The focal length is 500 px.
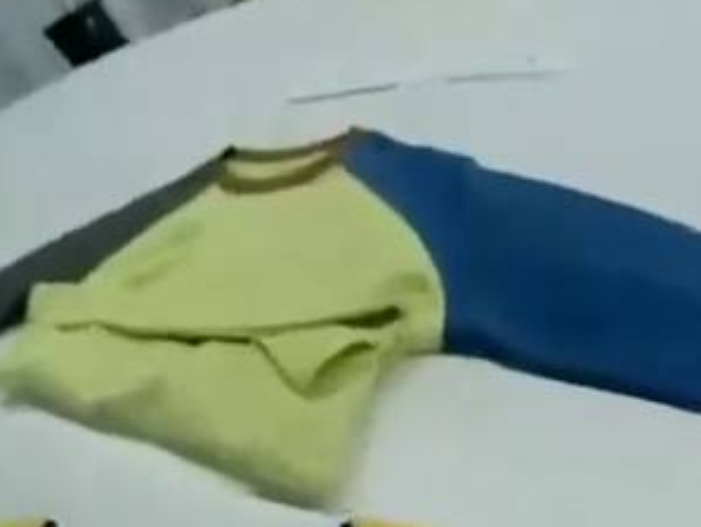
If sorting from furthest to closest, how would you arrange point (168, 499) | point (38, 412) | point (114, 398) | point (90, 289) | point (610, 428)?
point (90, 289), point (38, 412), point (114, 398), point (168, 499), point (610, 428)

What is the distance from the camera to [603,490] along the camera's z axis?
17.3 cm

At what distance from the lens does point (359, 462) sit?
0.213m

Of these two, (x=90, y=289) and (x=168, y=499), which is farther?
(x=90, y=289)

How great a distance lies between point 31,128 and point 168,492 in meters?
1.045

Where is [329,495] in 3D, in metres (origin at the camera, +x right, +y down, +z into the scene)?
(-0.005, 0.100, 0.204)

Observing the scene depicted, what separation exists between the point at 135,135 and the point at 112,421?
1.547ft

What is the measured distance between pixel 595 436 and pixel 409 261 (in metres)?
0.143

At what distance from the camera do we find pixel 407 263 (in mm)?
288

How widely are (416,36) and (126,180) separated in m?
0.382

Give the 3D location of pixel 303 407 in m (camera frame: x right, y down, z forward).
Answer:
(-0.020, 0.064, 0.219)

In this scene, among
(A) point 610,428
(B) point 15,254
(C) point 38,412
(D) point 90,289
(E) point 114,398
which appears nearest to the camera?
(A) point 610,428

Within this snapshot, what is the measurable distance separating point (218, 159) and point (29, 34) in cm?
308.1

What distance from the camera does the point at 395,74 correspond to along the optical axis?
1.608ft

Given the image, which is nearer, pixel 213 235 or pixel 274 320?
pixel 274 320

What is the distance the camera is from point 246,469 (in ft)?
0.686

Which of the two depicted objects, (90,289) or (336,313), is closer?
(336,313)

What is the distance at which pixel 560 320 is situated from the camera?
0.234 metres

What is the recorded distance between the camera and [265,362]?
246 millimetres

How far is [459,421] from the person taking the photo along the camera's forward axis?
215mm

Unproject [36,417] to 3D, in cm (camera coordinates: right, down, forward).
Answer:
(-21.0, 10.6, 28.1)

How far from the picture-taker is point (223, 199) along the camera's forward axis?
399 mm

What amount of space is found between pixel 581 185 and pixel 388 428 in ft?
0.658
